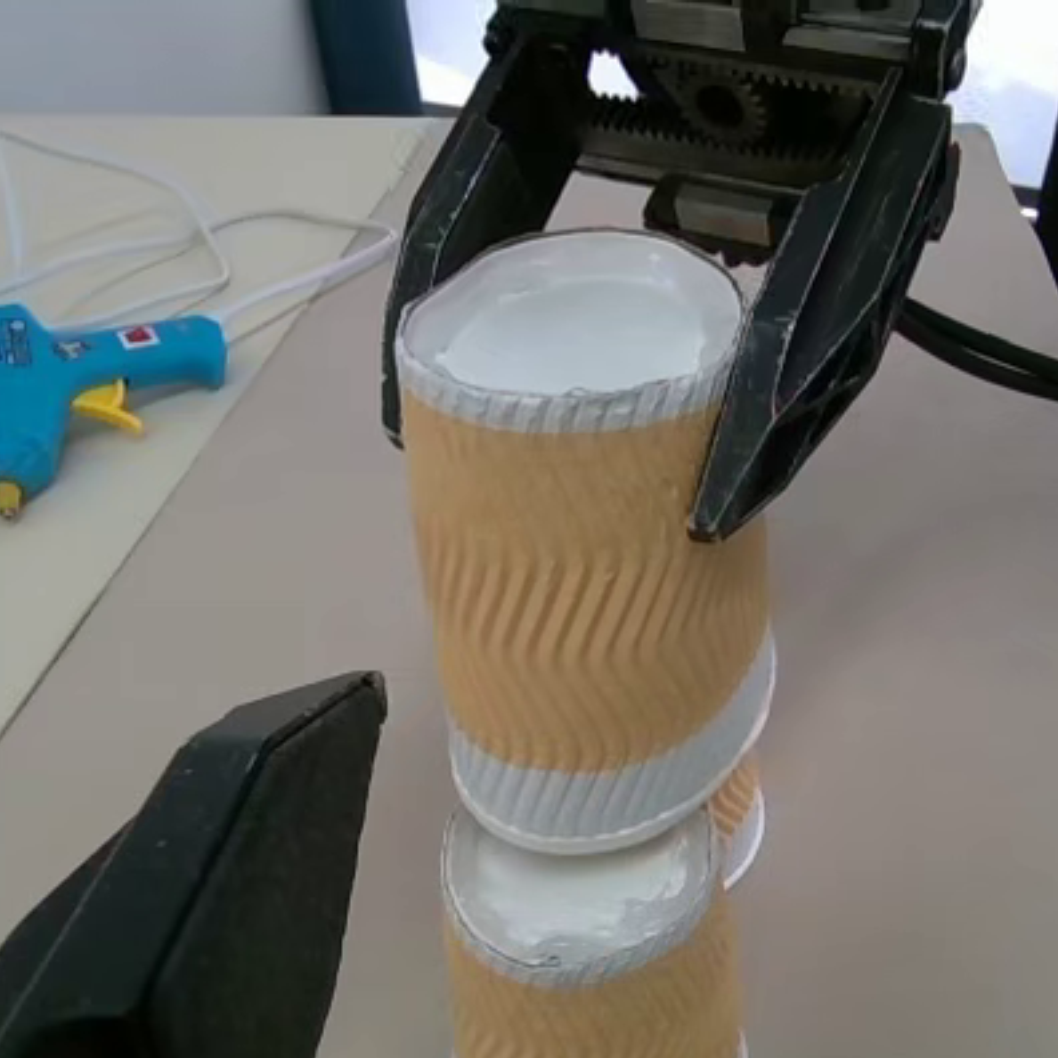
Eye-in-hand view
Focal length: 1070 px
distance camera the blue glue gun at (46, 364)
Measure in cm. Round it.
Around 44 centimeters.

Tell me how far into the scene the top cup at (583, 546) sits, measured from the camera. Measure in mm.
Looks like 142 millimeters.

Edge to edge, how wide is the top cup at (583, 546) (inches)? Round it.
Approximately 2 inches.

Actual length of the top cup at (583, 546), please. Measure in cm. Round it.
It comes to about 10 centimeters.

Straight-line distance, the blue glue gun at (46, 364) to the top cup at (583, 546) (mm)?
~397 millimeters

